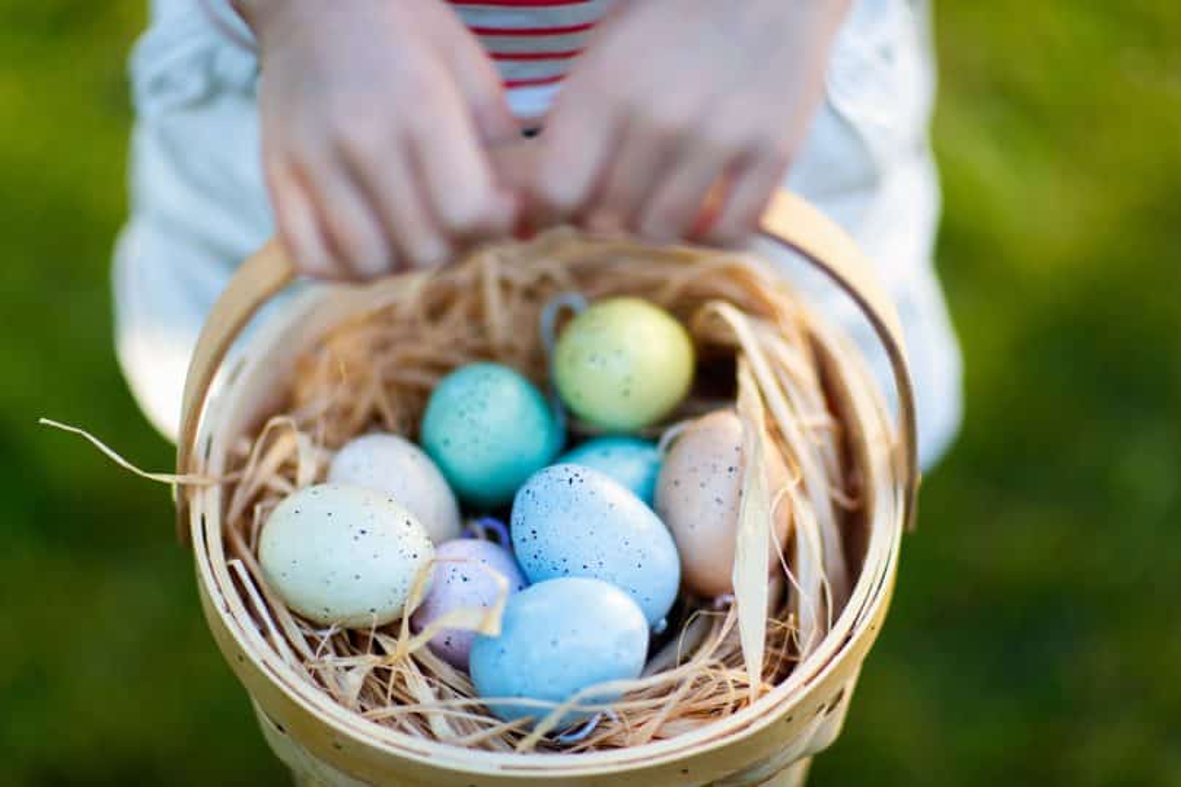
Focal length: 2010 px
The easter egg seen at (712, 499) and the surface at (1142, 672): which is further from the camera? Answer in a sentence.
Comparing how far the easter egg seen at (712, 499) and the surface at (1142, 672) are from the camera, the farther is the surface at (1142, 672).
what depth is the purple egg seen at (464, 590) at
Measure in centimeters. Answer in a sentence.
Looking through the camera, the purple egg seen at (464, 590) is about 57.4 centimeters away.
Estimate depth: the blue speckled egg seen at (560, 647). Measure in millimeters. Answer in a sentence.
The blue speckled egg seen at (560, 647) sits 539 millimeters from the camera.
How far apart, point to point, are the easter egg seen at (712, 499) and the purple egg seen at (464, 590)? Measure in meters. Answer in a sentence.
Measured point to point, the easter egg seen at (712, 499) and the purple egg seen at (464, 590) are 0.077 meters apart.
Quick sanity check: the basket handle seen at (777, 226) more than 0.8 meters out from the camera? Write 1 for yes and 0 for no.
0
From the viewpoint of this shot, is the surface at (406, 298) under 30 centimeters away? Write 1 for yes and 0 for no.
0
